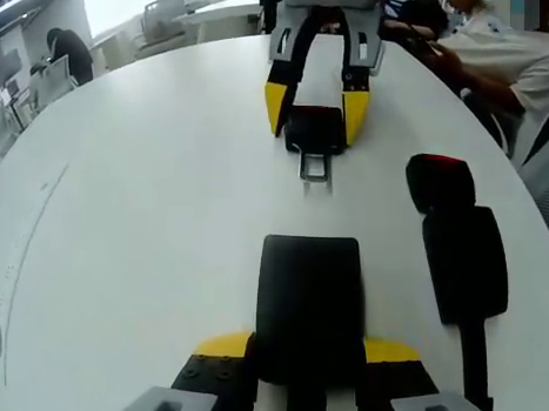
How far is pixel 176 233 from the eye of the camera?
170 mm

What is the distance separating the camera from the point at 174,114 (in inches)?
11.18

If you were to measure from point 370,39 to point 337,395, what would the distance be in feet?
0.836

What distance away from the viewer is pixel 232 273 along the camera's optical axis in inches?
5.83

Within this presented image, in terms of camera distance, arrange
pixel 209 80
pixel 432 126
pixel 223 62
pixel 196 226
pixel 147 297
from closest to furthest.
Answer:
pixel 147 297, pixel 196 226, pixel 432 126, pixel 209 80, pixel 223 62

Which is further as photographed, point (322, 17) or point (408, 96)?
point (408, 96)

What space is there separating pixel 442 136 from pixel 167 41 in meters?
2.803

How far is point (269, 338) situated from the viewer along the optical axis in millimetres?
94

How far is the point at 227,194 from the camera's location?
0.621 ft

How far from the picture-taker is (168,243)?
16.5cm

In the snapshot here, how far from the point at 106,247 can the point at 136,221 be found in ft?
0.113

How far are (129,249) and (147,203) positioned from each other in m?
0.043

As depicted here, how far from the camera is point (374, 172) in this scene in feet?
0.638

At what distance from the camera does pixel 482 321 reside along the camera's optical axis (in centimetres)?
9.5

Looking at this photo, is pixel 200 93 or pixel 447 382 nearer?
pixel 447 382

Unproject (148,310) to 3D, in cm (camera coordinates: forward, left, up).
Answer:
(13.4, 8.1, -6.4)

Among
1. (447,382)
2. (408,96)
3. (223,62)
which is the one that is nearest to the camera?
(447,382)

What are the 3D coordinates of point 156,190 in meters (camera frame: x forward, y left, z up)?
(0.200, 0.102, 0.014)

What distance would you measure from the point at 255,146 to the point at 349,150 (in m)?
0.085

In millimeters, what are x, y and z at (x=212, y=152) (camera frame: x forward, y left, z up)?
(225, 58, 50)

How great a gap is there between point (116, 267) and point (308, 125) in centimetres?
18.8

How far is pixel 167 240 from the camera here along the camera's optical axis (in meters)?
0.167

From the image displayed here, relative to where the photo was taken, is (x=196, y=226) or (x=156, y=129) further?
(x=156, y=129)
